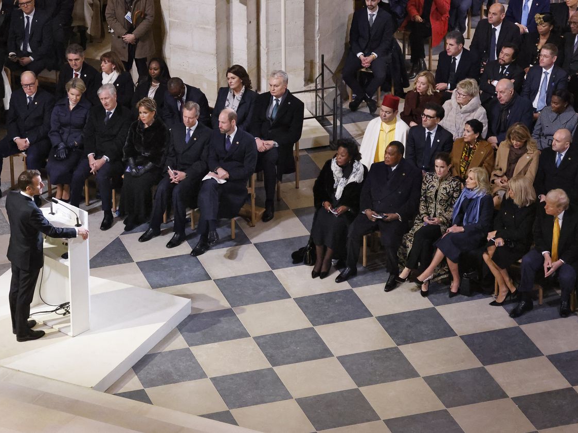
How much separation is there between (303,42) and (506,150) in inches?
191

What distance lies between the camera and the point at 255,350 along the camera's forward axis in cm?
1556

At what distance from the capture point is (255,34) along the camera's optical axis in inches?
860

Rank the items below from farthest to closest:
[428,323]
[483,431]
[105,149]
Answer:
[105,149] > [428,323] > [483,431]

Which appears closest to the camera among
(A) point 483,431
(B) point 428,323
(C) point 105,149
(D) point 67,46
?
(A) point 483,431

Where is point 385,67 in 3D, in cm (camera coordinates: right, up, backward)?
(105, 162, -2322)

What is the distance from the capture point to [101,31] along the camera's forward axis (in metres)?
25.5

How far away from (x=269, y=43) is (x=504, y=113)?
3565 millimetres

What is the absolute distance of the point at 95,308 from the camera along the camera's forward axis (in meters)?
16.1

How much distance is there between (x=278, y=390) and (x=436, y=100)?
6153mm

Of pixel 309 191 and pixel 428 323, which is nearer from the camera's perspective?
pixel 428 323

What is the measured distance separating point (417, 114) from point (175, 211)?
2890mm

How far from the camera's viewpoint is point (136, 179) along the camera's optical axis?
18879 millimetres

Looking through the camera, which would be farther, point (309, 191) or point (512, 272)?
point (309, 191)

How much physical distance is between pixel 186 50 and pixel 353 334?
679cm

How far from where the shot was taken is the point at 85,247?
48.6 ft

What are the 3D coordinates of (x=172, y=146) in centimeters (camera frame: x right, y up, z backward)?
(-103, 62, -1894)

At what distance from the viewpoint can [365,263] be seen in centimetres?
1797

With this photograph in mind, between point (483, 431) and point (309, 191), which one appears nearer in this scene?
point (483, 431)

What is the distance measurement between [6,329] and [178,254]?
305 cm

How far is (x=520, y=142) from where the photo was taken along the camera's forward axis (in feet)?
58.1

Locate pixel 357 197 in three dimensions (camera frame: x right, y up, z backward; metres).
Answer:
(0.57, 0.16, -17.78)

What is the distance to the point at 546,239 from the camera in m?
16.4
